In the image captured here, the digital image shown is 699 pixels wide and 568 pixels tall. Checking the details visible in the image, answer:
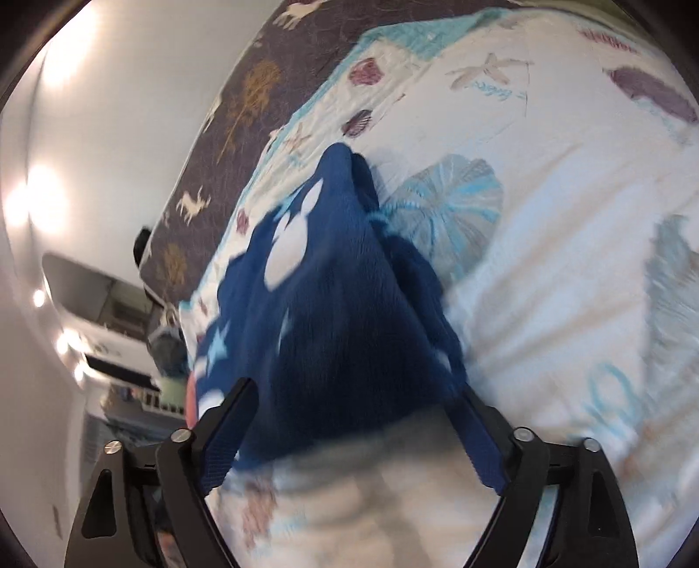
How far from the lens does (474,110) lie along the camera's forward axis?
17.0 cm

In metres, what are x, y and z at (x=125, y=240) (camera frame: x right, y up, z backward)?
(-1.427, 0.425, -1.221)

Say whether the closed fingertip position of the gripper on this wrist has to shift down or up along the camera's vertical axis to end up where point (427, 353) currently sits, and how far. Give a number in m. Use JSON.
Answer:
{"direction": "up", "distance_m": 0.019}

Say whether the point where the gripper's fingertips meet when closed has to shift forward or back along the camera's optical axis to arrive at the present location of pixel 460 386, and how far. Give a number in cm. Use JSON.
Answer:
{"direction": "back", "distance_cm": 3.2}

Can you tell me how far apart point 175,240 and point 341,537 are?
1.401 meters

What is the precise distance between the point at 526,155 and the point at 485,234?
0.221 feet

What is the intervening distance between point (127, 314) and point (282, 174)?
3.886m

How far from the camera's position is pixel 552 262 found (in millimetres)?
94

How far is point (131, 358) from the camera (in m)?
2.452

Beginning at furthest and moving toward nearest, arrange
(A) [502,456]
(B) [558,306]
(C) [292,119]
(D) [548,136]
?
(C) [292,119] → (D) [548,136] → (B) [558,306] → (A) [502,456]

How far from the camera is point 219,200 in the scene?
0.902 meters

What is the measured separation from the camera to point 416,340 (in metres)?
0.103

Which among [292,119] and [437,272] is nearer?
[437,272]

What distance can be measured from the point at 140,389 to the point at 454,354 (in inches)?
181.38

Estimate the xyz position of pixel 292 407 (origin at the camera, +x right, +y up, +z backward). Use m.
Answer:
(-0.029, -0.049, -0.124)

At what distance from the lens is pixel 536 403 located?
0.080 m

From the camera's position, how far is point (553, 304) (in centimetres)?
8.8

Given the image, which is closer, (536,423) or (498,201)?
(536,423)

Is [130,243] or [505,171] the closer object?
[505,171]

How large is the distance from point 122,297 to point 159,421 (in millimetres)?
1986

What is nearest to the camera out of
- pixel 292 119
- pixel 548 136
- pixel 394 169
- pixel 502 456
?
pixel 502 456

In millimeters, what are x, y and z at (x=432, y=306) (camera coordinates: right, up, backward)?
(37, 1, -122)

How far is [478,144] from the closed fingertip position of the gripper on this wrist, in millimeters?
179

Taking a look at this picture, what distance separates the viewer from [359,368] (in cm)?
11.2

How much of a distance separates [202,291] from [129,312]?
126.31 inches

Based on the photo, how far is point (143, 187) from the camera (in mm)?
1014

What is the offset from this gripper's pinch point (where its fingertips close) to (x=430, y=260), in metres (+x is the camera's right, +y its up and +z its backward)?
(0.043, 0.063, -0.018)
